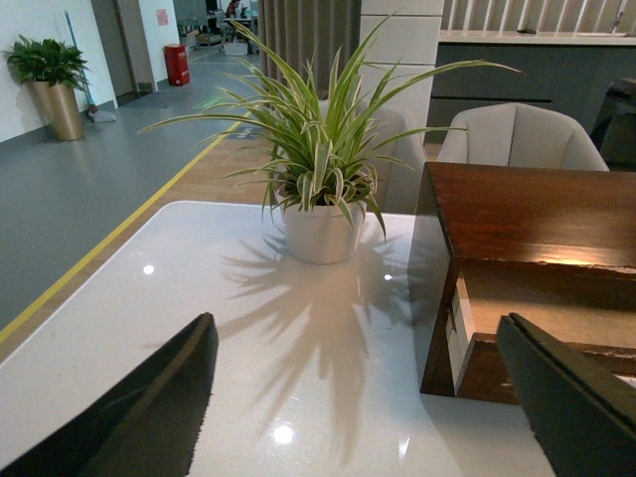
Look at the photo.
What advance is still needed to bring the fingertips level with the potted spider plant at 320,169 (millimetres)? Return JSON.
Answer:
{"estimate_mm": 422}
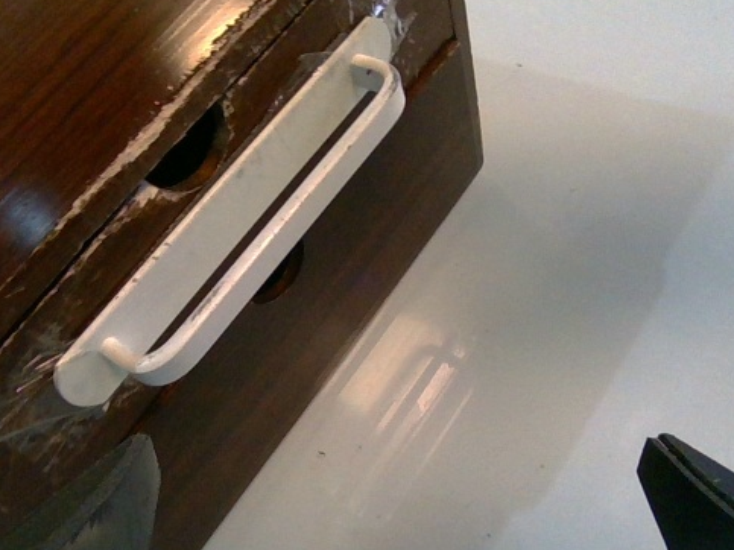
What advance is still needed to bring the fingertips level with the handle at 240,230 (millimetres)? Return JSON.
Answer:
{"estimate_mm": 158}
